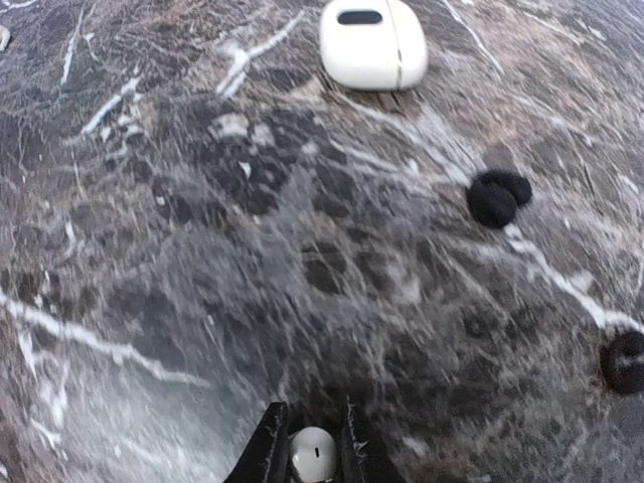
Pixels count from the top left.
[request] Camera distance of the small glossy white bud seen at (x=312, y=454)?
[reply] Seen from the camera, the small glossy white bud seen at (x=312, y=454) lies at a depth of 8.3 centimeters.
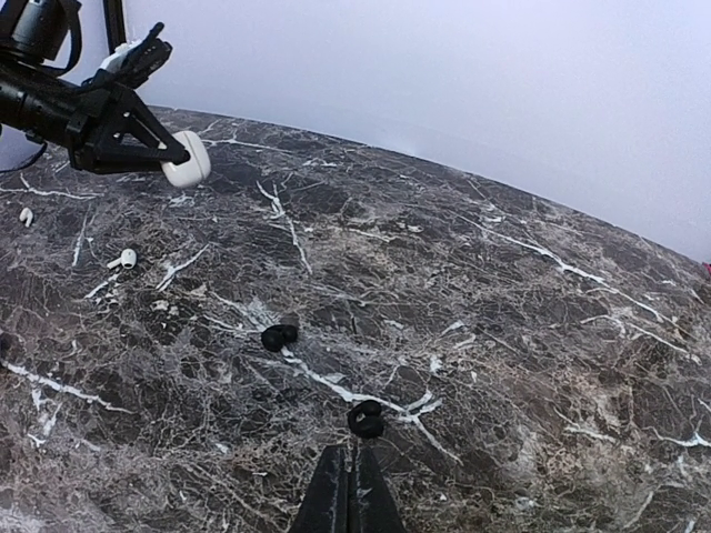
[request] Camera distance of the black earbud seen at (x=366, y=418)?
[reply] Seen from the camera, the black earbud seen at (x=366, y=418) lies at a depth of 22.6 centimeters.
